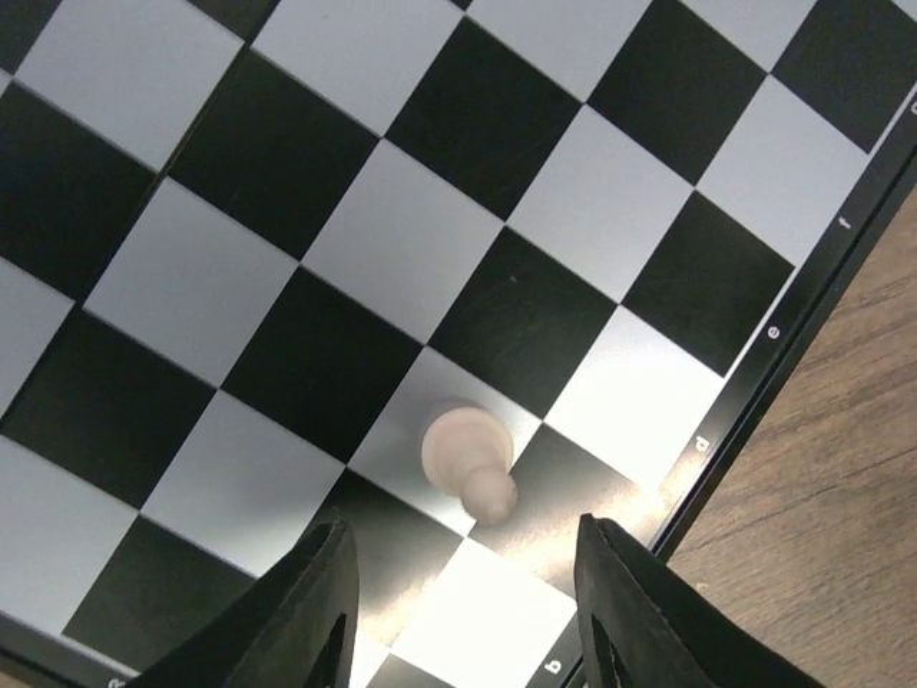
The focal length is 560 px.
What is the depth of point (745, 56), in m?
0.126
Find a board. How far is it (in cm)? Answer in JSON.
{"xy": [304, 228], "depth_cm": 11.7}
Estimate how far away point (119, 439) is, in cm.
11.7
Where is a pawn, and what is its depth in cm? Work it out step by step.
Pixel: (466, 452)
Opposite edges: (449, 494), (504, 427)
Size in pixels = sqrt((504 - 449)^2 + (494 - 427)^2) = 87 px
True size: about 1.9 cm
Distance from the camera = focal length * true size / size in pixels = 560 * 1.9 / 87 = 12.2 cm
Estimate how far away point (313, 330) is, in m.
0.119
